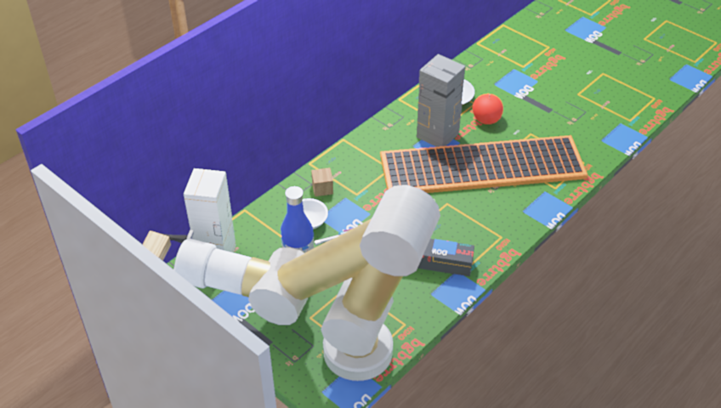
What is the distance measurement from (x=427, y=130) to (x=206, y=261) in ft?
2.125

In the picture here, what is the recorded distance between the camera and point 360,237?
58.74 inches

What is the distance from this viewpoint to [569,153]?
209.3 centimetres

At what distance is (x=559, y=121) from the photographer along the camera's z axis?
219.6 cm

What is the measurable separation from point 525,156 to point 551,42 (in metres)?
0.457

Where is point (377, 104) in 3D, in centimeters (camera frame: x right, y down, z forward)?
(4.9, -29.4, 281.9)

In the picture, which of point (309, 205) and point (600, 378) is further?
point (600, 378)

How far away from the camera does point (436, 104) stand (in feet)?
6.728

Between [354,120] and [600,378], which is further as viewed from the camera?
[354,120]

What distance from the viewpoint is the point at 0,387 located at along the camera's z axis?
101.72 inches

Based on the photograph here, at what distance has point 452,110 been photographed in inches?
81.88

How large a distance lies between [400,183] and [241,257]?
449 millimetres

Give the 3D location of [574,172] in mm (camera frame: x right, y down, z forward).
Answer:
(462, -67, 2054)

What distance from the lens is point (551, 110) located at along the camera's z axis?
2.224 metres

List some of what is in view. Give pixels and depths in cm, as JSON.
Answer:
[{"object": "cube", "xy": [322, 182], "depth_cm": 200.0}, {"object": "box", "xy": [210, 209], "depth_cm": 176.0}]

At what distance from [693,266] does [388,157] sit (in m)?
1.267

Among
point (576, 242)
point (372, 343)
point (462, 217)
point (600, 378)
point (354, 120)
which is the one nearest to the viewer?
point (372, 343)

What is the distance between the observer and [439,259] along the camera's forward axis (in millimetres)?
1852
